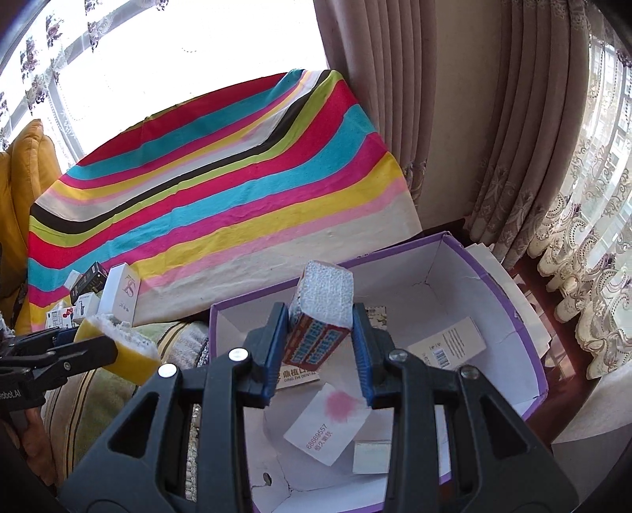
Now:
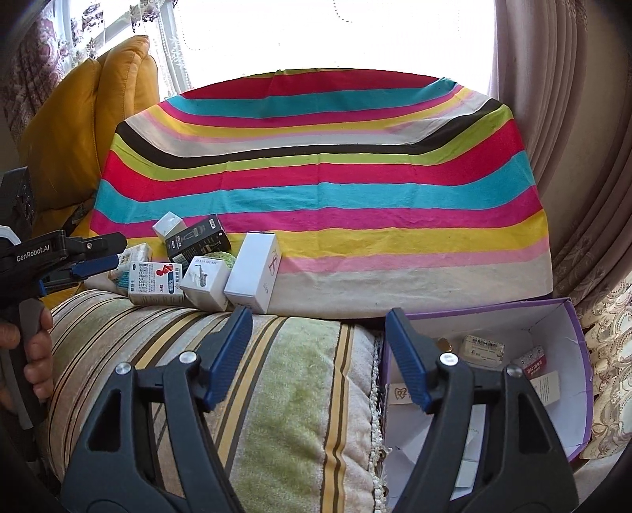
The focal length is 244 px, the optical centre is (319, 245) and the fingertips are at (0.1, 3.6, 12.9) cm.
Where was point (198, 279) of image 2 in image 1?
[79, 310]
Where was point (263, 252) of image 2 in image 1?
[117, 280]
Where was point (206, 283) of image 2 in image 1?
[83, 312]
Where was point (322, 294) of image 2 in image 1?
[165, 302]
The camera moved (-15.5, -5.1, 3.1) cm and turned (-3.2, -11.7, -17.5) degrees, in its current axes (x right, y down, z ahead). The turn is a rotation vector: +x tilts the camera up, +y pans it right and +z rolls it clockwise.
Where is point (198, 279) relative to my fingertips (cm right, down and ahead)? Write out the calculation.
In image 1: (79, 310)
Lens distortion: too large to triangulate
Estimated depth ≈ 21.9 cm
Right of the camera ≈ -12.1 cm
Down from the camera ≈ 3.4 cm
Offset = (right, down, depth) - fingertips = (-12.1, 3.4, 21.9) - (0.1, 3.6, 12.9) = (-12.2, -0.2, 9.0) cm
Is that point where the fingertips would close? no
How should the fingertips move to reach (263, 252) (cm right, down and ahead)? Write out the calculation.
In image 1: (117, 280)
Lens distortion: too large to triangulate
Estimated depth ≈ 25.6 cm
Right of the camera = (x - centre x) * depth / focal length = (263 - 319) * 25.6 / 244 = -5.9 cm
Down from the camera = (y - centre y) * depth / focal length = (252 - 245) * 25.6 / 244 = 0.7 cm
Offset = (right, down, depth) - fingertips = (-5.9, 0.7, 25.6) - (0.1, 3.6, 12.9) = (-6.0, -2.9, 12.7) cm
Is that point where the fingertips would close? no
